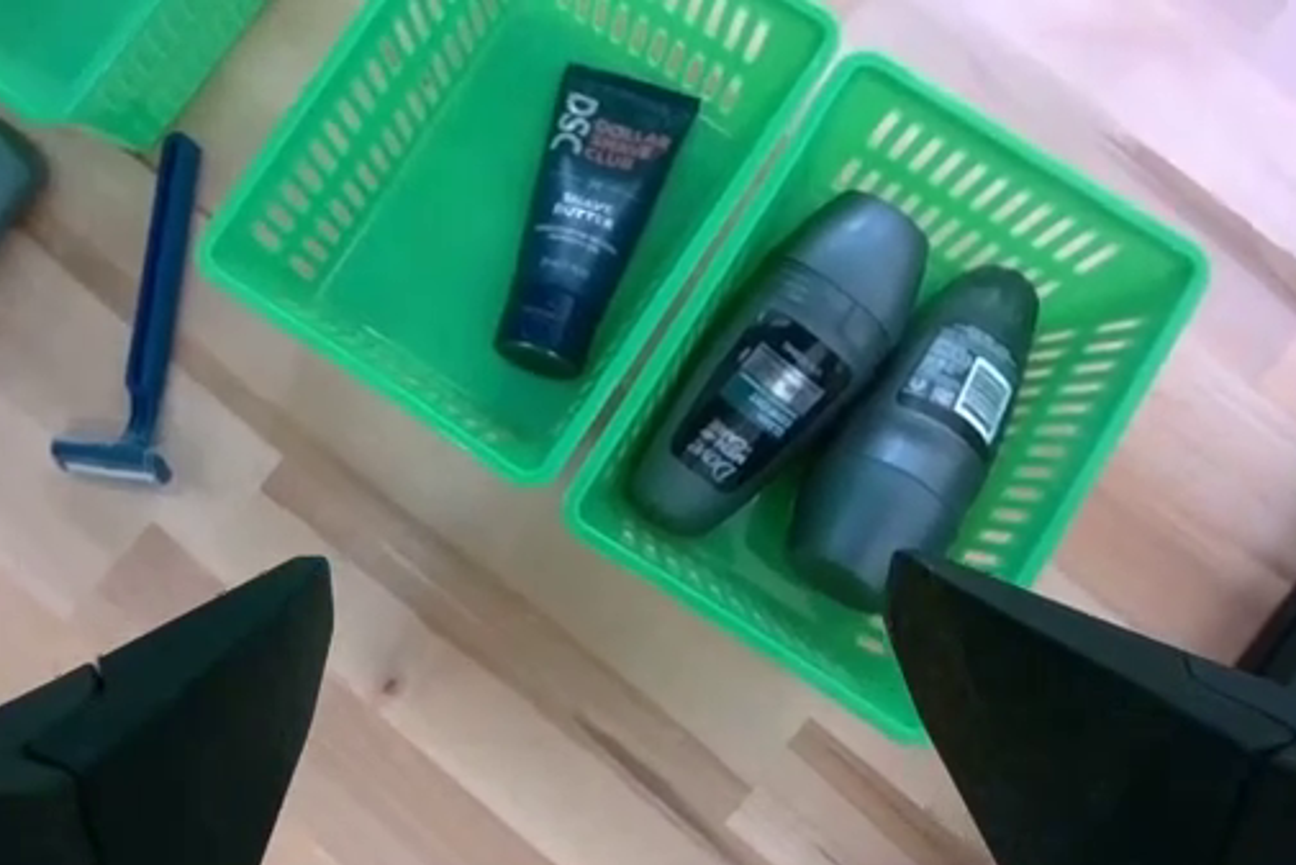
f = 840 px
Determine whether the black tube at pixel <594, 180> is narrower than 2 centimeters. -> No
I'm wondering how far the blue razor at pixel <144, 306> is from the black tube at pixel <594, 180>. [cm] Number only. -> 14.9
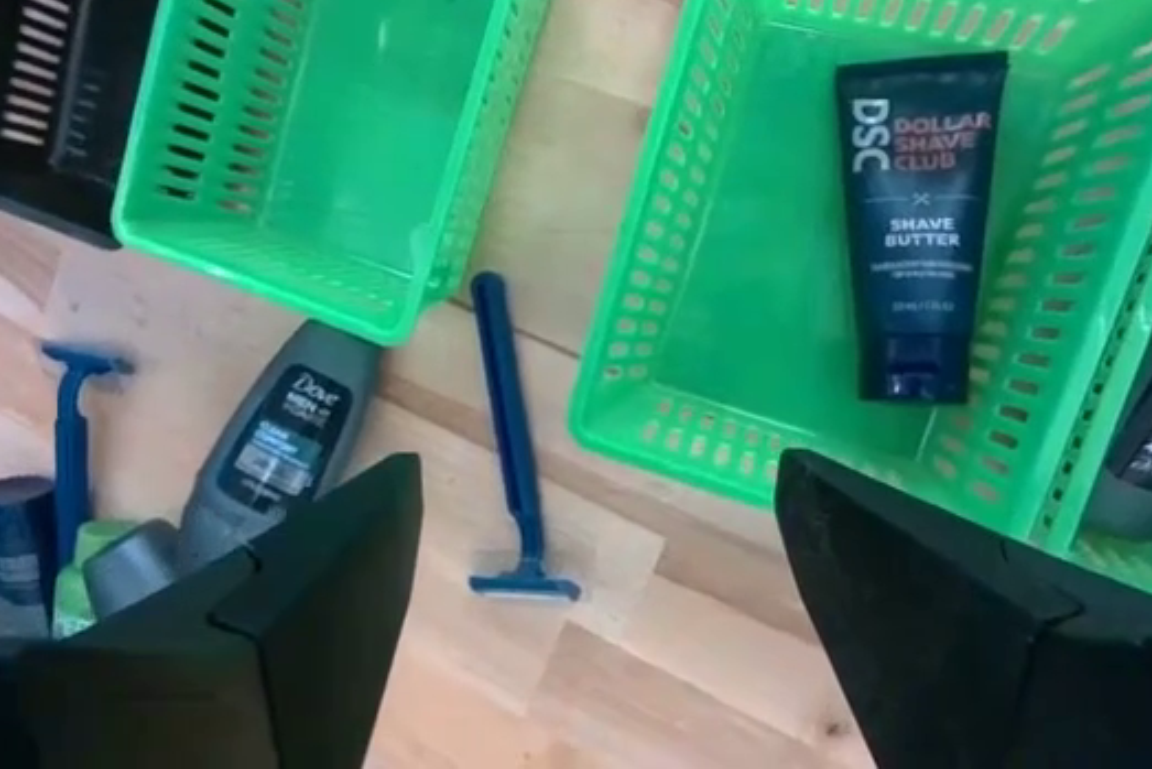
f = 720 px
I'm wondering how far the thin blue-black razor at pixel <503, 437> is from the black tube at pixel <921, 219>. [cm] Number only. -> 14.7
